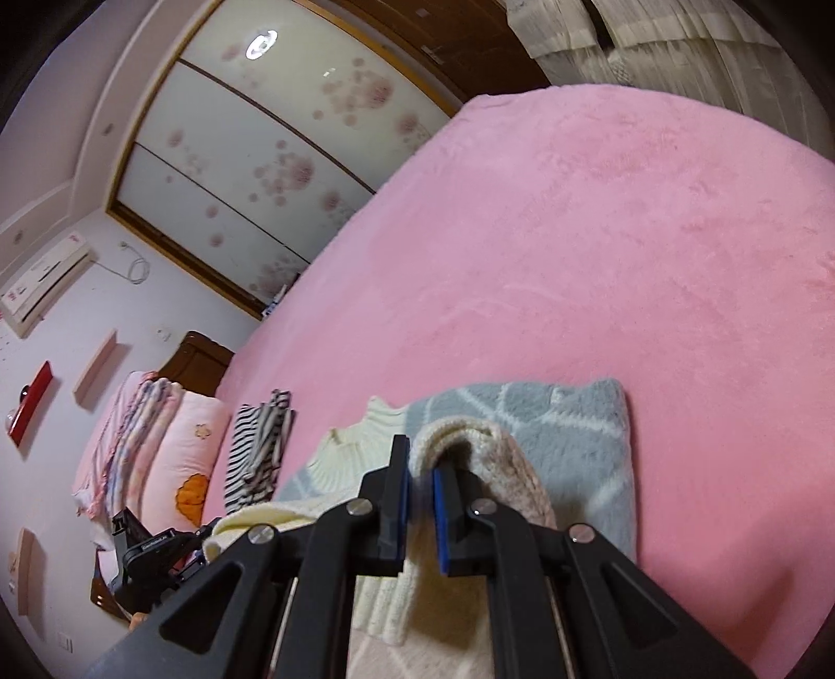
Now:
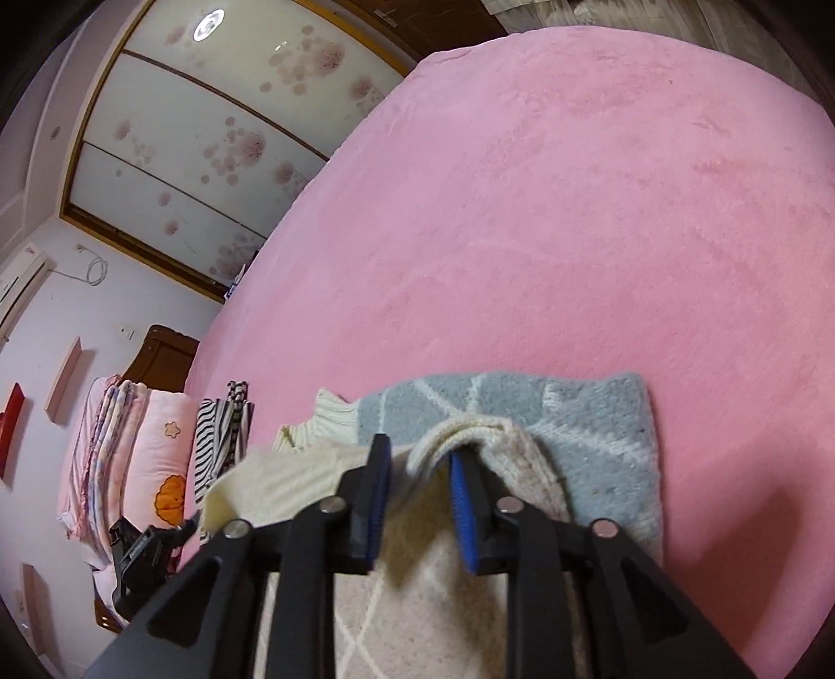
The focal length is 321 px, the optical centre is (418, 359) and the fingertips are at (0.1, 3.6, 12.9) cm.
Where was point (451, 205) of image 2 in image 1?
[493, 252]
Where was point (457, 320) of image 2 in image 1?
[494, 344]
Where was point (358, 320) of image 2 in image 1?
[410, 342]
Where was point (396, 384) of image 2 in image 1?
[442, 391]
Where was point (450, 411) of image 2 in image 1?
[484, 410]
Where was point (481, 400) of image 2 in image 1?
[508, 401]
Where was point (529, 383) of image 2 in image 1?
[542, 388]
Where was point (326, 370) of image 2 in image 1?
[379, 381]
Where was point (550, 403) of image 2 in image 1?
[556, 401]
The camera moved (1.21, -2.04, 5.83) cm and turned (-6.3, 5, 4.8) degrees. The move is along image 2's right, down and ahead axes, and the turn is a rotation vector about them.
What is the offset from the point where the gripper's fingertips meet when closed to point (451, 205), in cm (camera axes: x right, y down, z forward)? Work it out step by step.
Match in image 1: (493, 252)
Lens distortion: small
Corrected for the turn = (493, 252) rotated by (6.3, -5, -4.8) degrees = (456, 208)
Shift in x = 456 − 451 = 5 px, too small to triangulate
Estimated depth ≈ 25.8 cm
Right of the camera ≈ 2.9 cm
Down from the camera ≈ -13.6 cm
Offset = (right, down, depth) − fingertips = (2.9, -13.6, 25.8) − (0.1, 3.6, 12.9) = (2.8, -17.2, 12.9) cm
If I closed now, would that point be between the fingertips? no
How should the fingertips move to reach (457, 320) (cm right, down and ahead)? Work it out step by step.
Match in image 1: (494, 344)
Lens distortion: small
Corrected for the turn = (494, 344) rotated by (6.3, -5, -4.8) degrees = (463, 304)
Shift in y = 304 − 320 = -16 px
Pixels from centre = 304 − 359 = -55 px
Depth = (focal length × move down − pixels from centre × move ahead) / shift = (321 × (-2.04) − (-55) × 5.83) / (-16) = (-654.84 − (-320.65)) / (-16) = -334.19 / (-16) = 20.9 cm
Right of the camera = (x − centre x) × depth / focal length = (457 − 418) × 20.9 / 321 = 2.5 cm
Down from the camera = (y − centre y) × depth / focal length = (320 − 359) × 20.9 / 321 = -2.5 cm
Offset = (right, down, depth) − fingertips = (2.5, -2.5, 20.9) − (0.1, 3.6, 12.9) = (2.4, -6.1, 8.0) cm
If I closed now, would that point be between the fingertips? no
